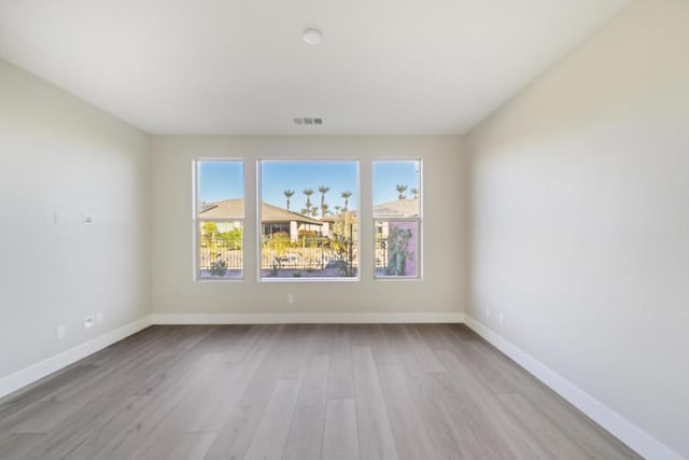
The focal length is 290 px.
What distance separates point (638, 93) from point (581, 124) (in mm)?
423

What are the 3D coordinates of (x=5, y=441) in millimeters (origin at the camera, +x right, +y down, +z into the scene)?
(-2219, 1383, 1894)

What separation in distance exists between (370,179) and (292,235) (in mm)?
1467

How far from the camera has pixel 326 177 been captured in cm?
444

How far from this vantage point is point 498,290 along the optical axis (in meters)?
3.39

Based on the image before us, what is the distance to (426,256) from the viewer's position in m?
4.32

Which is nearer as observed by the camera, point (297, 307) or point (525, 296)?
point (525, 296)

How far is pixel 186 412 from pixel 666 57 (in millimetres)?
3895

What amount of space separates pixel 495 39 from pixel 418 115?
1443 millimetres

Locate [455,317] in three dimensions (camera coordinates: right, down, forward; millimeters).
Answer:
(1656, 1296, 4293)

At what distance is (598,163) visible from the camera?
210 cm

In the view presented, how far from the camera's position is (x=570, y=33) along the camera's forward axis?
209 cm

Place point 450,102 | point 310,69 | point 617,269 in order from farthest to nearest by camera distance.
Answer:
point 450,102
point 310,69
point 617,269

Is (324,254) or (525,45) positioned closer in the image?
(525,45)

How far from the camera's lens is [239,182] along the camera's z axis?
172 inches

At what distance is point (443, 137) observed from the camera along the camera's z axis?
4.33 m

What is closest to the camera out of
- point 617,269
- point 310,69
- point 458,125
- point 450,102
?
point 617,269

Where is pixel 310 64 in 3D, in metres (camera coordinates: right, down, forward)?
(-0.29, -1.41, 2.46)

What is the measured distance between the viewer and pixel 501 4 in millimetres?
1821

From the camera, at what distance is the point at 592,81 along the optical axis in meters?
2.13

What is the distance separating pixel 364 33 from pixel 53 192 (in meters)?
3.23

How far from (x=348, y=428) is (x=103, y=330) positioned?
3200mm

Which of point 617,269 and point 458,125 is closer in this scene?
point 617,269
